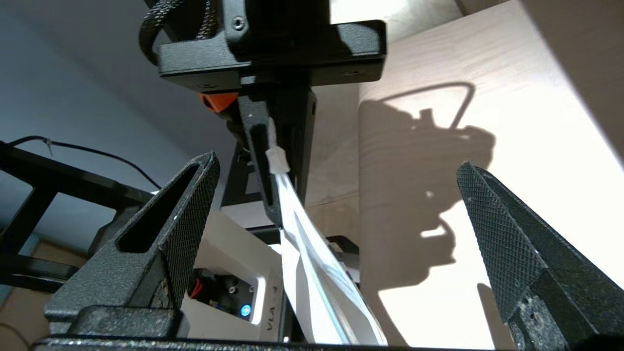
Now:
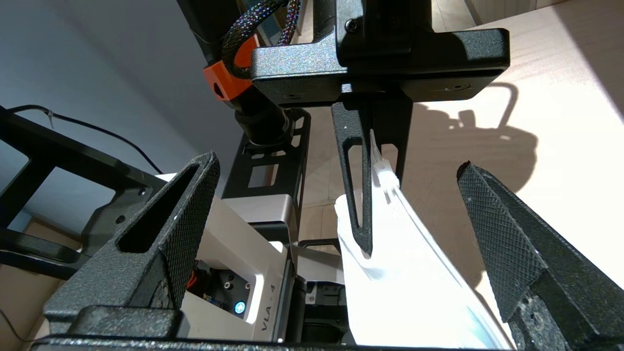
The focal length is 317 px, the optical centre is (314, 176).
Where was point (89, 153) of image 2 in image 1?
[88, 178]
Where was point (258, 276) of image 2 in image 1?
[260, 279]
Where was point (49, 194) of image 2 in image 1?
[55, 218]
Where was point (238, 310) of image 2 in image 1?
[244, 313]
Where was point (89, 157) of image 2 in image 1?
[88, 181]
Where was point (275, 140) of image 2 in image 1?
hidden
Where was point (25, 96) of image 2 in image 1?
[23, 122]
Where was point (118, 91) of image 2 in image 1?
[112, 110]
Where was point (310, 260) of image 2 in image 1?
hidden
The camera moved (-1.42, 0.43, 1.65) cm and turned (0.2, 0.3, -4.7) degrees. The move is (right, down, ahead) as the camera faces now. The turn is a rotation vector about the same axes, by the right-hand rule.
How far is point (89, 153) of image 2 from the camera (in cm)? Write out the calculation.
Same point in image 1: (88, 178)
Lens distortion: small
Corrected for the turn = (88, 178) rotated by (-0.2, -0.3, 4.7) degrees = (86, 160)
Shift in y = 160 - 153 = 7 px, too small to triangulate
Depth by eye ≈ 24.5 cm
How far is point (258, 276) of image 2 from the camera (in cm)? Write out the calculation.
Same point in image 1: (260, 279)
Lens distortion: small
Corrected for the turn = (260, 279) rotated by (-0.2, -0.3, 4.7) degrees = (250, 275)
Shift in x = 250 - 258 = -8 px, too small to triangulate
Depth by eye ≈ 41.4 cm
